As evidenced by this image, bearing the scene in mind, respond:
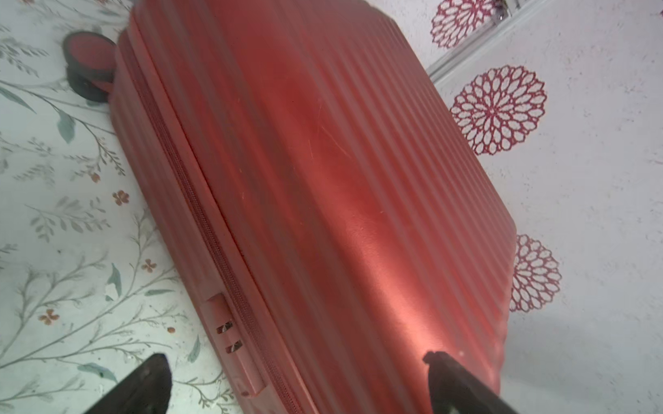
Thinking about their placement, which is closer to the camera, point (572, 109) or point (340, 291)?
point (340, 291)

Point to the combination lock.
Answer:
(230, 341)

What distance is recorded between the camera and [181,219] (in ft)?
0.731

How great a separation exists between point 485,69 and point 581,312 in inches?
22.38

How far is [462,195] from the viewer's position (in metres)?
0.291

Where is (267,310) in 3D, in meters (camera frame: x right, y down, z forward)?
(-0.044, 0.066, 0.179)

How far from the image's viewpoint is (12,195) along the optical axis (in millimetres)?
217

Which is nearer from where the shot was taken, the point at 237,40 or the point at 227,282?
the point at 237,40

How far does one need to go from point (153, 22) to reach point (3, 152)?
19.6 cm

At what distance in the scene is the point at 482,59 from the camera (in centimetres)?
75.6

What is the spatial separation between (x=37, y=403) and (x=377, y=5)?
0.749m

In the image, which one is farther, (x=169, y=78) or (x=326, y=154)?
(x=169, y=78)

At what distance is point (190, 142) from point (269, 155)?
7.5 cm

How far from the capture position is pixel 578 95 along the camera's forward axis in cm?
63.2

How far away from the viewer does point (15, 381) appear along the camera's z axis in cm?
18.1

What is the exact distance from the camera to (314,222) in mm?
143

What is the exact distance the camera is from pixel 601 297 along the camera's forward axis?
1.925ft

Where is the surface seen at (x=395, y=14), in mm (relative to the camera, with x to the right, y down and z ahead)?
(136, -397, 623)
